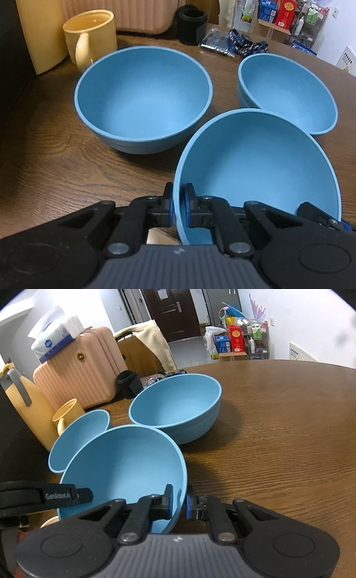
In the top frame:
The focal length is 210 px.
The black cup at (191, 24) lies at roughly 35.6 cm from the camera.
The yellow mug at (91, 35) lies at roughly 28.8 cm from the camera.
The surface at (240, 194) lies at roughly 19.9 cm from the camera.
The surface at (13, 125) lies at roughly 26.3 cm from the camera.
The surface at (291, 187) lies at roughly 18.5 cm from the camera.
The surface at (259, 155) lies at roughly 20.0 cm from the camera.
